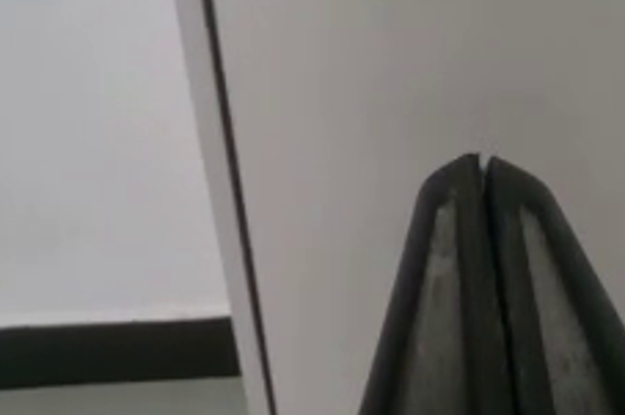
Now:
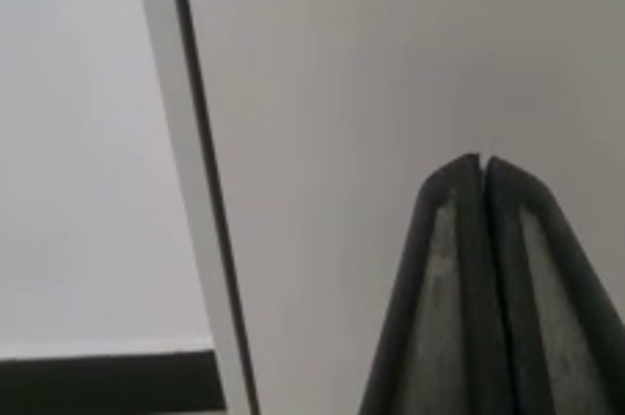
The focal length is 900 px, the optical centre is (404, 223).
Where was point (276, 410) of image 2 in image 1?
[284, 337]
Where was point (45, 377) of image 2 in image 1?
[57, 344]
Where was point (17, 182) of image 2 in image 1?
[32, 153]
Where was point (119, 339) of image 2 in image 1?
[128, 306]
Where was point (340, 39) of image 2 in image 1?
out of view
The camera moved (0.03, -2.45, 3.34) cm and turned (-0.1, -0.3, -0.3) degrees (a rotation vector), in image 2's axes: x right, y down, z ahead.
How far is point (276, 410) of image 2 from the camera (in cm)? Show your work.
Match in image 1: (284, 337)
Lens distortion: small
With the camera's turn undone = (284, 337) rotated by (0.1, 0.3, 0.3) degrees = (288, 335)
Disparity in y = 335 − 410 = -75 px
Pixels from centre = 335 − 223 = 112 px
Depth = (focal length × move down − pixels from centre × move ahead) / disparity = (900 × (-2.45) − 112 × 3.34) / (-75) = (-2205 − 374.08) / (-75) = -2579.08 / (-75) = 34.4 cm
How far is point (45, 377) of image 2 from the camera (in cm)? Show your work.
Match in image 1: (57, 344)
Lens distortion: small
With the camera's turn undone = (57, 344) rotated by (0.1, 0.3, 0.3) degrees = (62, 340)
Disparity in y = 340 − 377 = -37 px
Pixels from centre = 340 − 223 = 117 px
Depth = (focal length × move down − pixels from centre × move ahead) / disparity = (900 × (-2.45) − 117 × 3.34) / (-37) = (-2205 − 390.78) / (-37) = -2595.78 / (-37) = 70.2 cm
